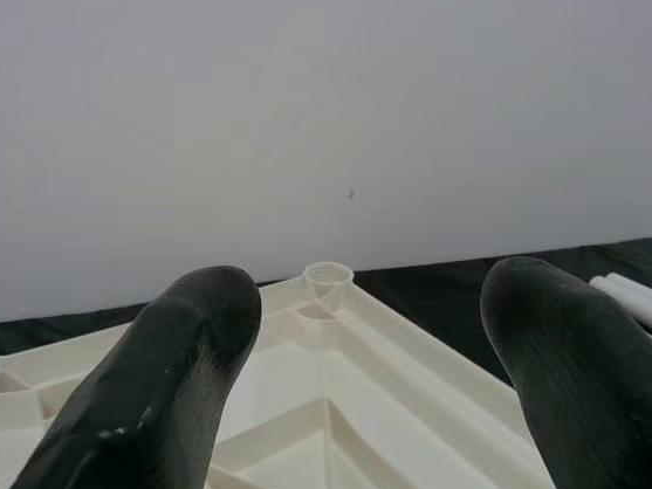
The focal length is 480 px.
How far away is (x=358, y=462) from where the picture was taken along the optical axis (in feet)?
0.956

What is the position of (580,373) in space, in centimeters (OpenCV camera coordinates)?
(3.6, 1.8, 6.7)

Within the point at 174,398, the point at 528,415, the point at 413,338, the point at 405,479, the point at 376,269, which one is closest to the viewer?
the point at 174,398

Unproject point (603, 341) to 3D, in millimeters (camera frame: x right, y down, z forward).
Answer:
(39, 14, 66)

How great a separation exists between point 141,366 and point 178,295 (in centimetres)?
1.9

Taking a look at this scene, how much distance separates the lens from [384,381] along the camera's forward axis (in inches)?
14.31

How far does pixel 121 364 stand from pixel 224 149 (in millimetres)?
386

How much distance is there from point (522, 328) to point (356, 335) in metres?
0.332

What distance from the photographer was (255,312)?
97mm

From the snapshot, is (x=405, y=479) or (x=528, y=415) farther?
(x=405, y=479)

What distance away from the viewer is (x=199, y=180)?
1.416ft

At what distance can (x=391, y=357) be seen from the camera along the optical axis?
390 mm

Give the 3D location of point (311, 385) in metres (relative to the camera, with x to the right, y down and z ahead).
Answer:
(-0.011, 0.105, 0.353)

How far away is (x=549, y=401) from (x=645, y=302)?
1.832 ft

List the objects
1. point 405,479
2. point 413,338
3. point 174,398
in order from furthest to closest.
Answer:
point 413,338, point 405,479, point 174,398

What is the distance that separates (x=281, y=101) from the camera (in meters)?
0.432

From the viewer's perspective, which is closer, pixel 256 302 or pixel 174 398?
pixel 174 398

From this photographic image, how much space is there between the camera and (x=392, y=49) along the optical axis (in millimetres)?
452

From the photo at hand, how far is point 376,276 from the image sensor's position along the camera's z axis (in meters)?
0.532

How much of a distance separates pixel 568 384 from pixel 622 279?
2.079 ft

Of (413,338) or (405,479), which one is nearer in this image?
(405,479)

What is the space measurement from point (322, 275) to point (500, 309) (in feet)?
1.335

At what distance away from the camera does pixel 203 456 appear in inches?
2.93
